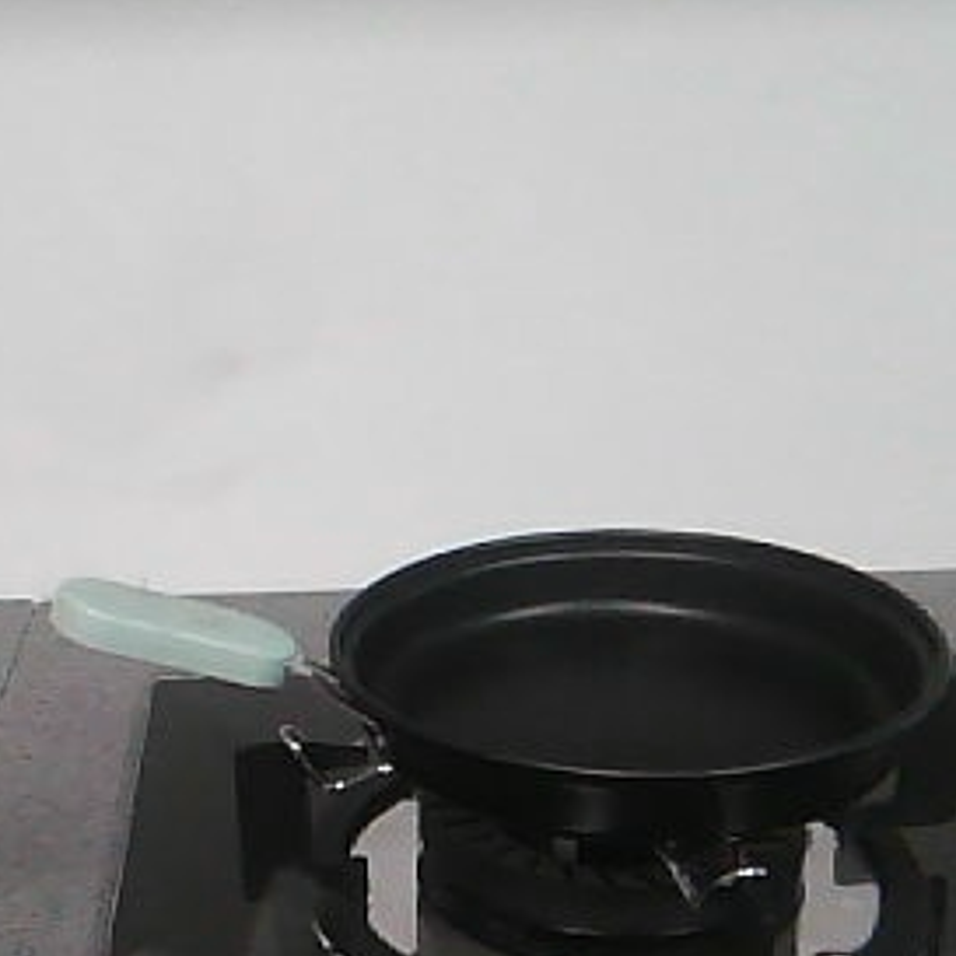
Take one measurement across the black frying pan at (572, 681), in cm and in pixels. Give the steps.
Physical size ≈ 15.9 cm
Edges: (330, 684), (947, 684)
Apparent size = 947 − 330 = 617 px
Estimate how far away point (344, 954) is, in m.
0.48
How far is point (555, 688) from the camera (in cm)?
52.5
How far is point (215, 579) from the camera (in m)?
0.77
